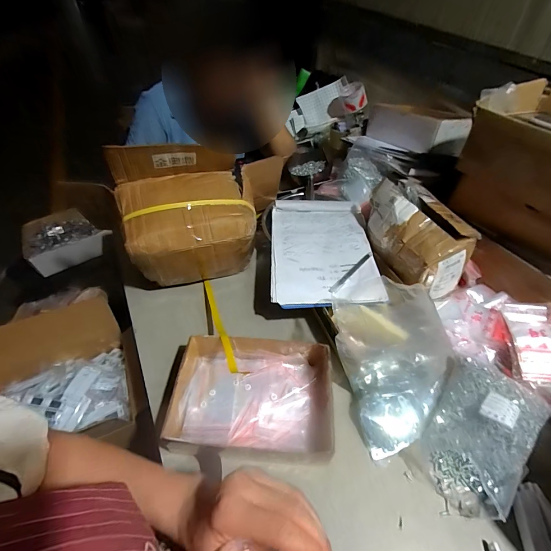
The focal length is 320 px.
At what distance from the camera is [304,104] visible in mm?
1181

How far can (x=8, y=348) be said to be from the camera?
739 mm

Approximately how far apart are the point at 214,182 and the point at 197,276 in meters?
0.199

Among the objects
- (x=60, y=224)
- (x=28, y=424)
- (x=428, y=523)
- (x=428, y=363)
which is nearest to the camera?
(x=28, y=424)

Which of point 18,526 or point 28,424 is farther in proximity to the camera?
point 28,424

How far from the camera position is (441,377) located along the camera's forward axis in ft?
1.857

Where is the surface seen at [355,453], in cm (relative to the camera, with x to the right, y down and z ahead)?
(12.5, 27.7, 50.2)

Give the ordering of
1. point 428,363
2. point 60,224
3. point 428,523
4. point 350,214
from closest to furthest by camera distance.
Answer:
point 428,523 < point 428,363 < point 350,214 < point 60,224

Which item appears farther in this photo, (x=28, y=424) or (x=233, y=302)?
(x=233, y=302)

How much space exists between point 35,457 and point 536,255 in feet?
2.680

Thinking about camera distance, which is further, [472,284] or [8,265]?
[8,265]

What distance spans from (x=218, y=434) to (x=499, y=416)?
0.412m

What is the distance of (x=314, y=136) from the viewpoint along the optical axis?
3.847 ft

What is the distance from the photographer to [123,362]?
811 millimetres

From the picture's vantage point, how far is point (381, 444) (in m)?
0.502

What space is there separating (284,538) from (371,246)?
1.885 ft

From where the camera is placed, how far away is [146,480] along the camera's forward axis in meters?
0.326

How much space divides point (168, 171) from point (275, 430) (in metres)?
0.499

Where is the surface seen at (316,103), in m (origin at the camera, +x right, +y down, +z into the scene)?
(0.151, -0.629, 1.179)

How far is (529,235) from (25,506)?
798 millimetres

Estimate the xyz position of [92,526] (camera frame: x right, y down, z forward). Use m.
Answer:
(-0.130, 0.178, 0.229)

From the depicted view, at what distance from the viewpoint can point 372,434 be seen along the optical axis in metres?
0.509

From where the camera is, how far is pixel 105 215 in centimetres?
68.3
